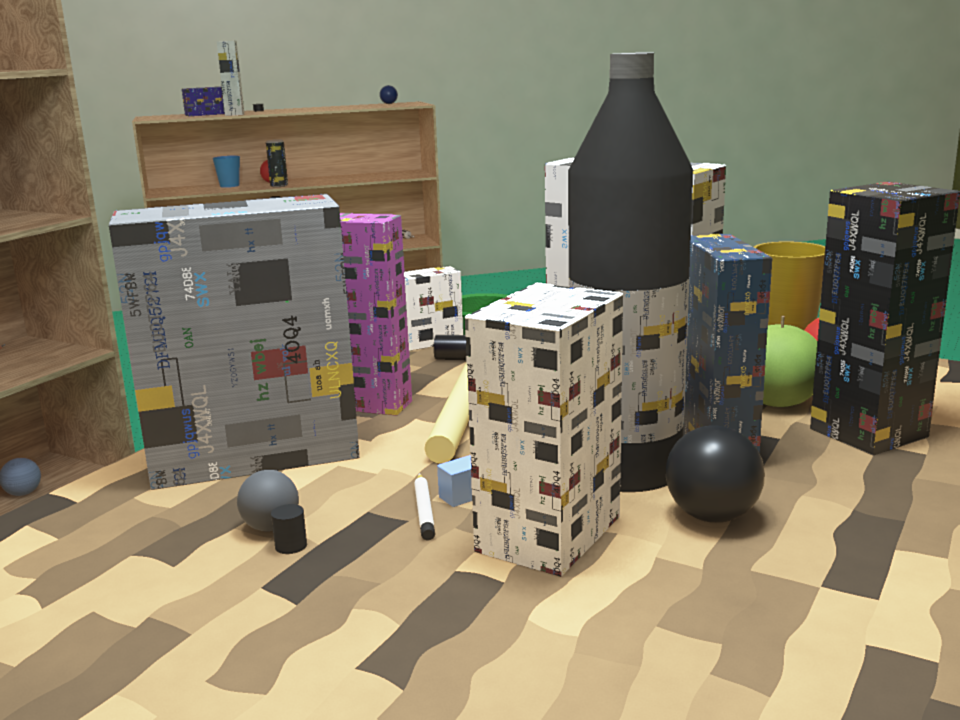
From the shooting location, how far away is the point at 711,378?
2.354 ft

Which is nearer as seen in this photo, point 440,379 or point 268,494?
point 268,494

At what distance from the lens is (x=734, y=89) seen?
4502 mm

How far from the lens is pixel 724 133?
179.36 inches

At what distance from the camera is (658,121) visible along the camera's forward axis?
648mm

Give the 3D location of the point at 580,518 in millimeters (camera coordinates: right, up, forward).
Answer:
(65, -102, 616)

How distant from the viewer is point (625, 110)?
0.65 meters

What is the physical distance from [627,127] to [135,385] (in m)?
0.40

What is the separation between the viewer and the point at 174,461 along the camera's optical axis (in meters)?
0.74

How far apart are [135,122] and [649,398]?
231.9 centimetres

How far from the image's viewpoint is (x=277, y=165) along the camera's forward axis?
279.2 centimetres

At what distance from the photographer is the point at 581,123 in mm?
4342

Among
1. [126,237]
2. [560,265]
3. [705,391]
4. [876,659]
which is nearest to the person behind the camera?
[876,659]

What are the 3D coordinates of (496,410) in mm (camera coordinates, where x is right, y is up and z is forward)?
(10, -31, 592)

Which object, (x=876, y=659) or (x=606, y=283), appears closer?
(x=876, y=659)

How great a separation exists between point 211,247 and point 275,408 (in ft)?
0.45

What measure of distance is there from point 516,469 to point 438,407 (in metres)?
0.30
